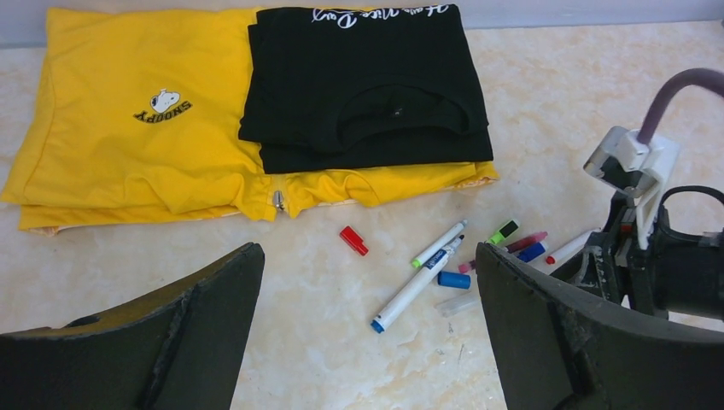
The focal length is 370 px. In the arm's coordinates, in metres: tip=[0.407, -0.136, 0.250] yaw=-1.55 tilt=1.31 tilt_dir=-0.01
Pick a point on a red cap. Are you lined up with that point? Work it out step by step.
Red cap: pixel (353, 240)
Spot straight below the gripper: (340, 325)
Error right in the image ≈ 0.009 m
Error up in the image ≈ 0.081 m
Image right, in the arm's axes = (cos(yaw), sin(yaw)) = (cos(-1.55), sin(-1.55)) = (0.021, -1.000)
Image up, in the arm's axes = (-sin(yaw), cos(yaw)) = (1.000, 0.021)
Move = error right * image right + error up * image up = 0.009 * (0.021, -1.000) + 0.081 * (1.000, 0.021) = (0.081, -0.007) m
Goal = tip + move = (0.407, -0.136) + (0.081, -0.007) = (0.488, -0.143) m
Distance to move = sqrt(0.081^2 + (-0.007)^2) = 0.081 m
Lined up (within 0.02 m)? 0.081 >= 0.02, so no
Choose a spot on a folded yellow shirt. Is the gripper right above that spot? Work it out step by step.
Folded yellow shirt: pixel (111, 145)
Spot straight below the gripper: (340, 325)
Error right in the image ≈ -0.243 m
Error up in the image ≈ 0.166 m
Image right, in the arm's axes = (cos(yaw), sin(yaw)) = (cos(-1.55), sin(-1.55)) = (0.021, -1.000)
Image up, in the arm's axes = (-sin(yaw), cos(yaw)) = (1.000, 0.021)
Move = error right * image right + error up * image up = -0.243 * (0.021, -1.000) + 0.166 * (1.000, 0.021) = (0.161, 0.246) m
Goal = tip + move = (0.407, -0.136) + (0.161, 0.246) = (0.568, 0.110) m
Distance to move = sqrt(0.161^2 + 0.246^2) = 0.294 m
Lined up (within 0.02 m)? 0.294 >= 0.02, so no
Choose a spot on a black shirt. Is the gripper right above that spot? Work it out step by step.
Black shirt: pixel (367, 77)
Spot straight below the gripper: (340, 325)
Error right in the image ≈ 0.018 m
Error up in the image ≈ 0.264 m
Image right, in the arm's axes = (cos(yaw), sin(yaw)) = (cos(-1.55), sin(-1.55)) = (0.021, -1.000)
Image up, in the arm's axes = (-sin(yaw), cos(yaw)) = (1.000, 0.021)
Move = error right * image right + error up * image up = 0.018 * (0.021, -1.000) + 0.264 * (1.000, 0.021) = (0.264, -0.012) m
Goal = tip + move = (0.407, -0.136) + (0.264, -0.012) = (0.671, -0.148) m
Distance to move = sqrt(0.264^2 + (-0.012)^2) = 0.264 m
Lined up (within 0.02 m)? 0.264 >= 0.02, so no
